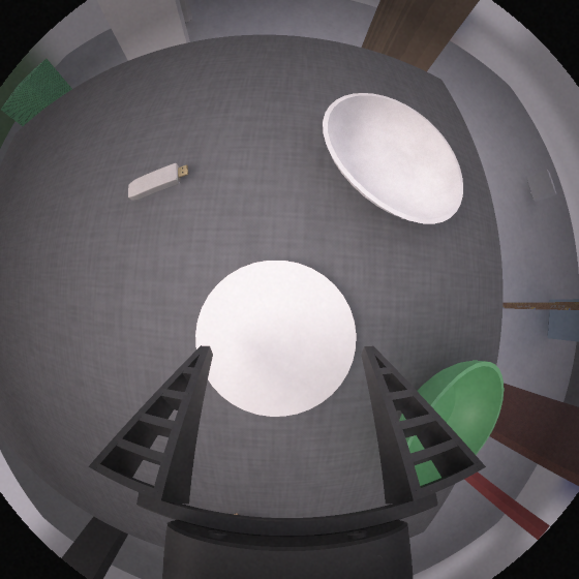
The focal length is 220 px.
- the plug located at (156, 181) further than 20 centimetres from cam
True or false?
- False.
- Need depth of the coaster located at (277, 337) from the camera.
- 12.0 centimetres.
- what depth is the bowl located at (462, 406) at
- 12.3 centimetres.
- Estimate how far from the lens pixel (292, 366) is.
- 12.0 centimetres.
- How far is pixel (362, 446) from me, looking through this camera?
- 12.5 centimetres.
